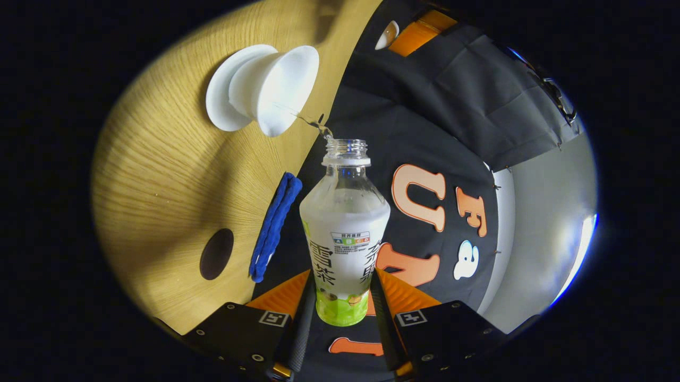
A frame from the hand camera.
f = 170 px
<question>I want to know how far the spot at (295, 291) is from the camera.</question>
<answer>101 millimetres</answer>
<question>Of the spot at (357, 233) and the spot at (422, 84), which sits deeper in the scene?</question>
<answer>the spot at (422, 84)</answer>
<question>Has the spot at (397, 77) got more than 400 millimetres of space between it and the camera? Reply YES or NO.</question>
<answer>YES</answer>
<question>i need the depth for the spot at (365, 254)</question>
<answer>98 millimetres</answer>
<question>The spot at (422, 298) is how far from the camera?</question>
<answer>83 millimetres</answer>
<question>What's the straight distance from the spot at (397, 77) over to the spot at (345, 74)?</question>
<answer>242 millimetres</answer>
